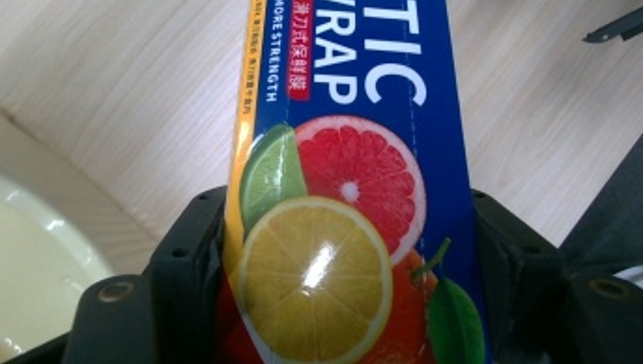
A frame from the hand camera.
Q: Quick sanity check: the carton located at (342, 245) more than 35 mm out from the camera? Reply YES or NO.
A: YES.
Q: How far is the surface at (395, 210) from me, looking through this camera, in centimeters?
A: 8.7 cm.
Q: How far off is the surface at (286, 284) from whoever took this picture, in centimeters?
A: 8.0 cm.
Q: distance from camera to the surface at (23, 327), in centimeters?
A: 29.5 cm.
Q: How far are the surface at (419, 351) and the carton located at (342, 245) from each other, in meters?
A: 0.025 m.
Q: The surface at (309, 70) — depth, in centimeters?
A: 10.0 cm.
